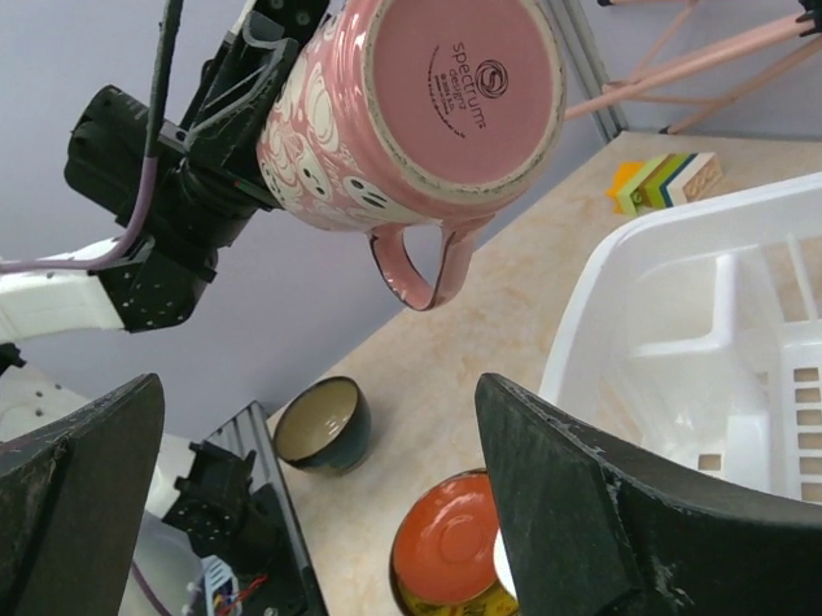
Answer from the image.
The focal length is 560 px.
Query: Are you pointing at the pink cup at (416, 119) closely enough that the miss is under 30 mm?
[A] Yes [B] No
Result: B
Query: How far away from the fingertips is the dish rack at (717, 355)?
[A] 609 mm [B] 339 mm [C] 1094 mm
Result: B
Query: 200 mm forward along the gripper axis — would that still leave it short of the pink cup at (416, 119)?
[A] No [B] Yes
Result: A
